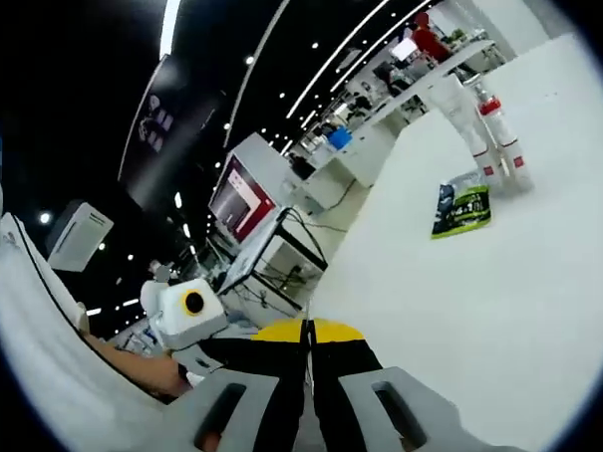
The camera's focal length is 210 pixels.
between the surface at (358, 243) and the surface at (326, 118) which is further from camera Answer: The surface at (326, 118).
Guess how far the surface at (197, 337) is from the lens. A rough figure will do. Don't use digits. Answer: Eighteen centimetres.
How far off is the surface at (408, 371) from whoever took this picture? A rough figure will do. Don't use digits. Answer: Eighteen centimetres.
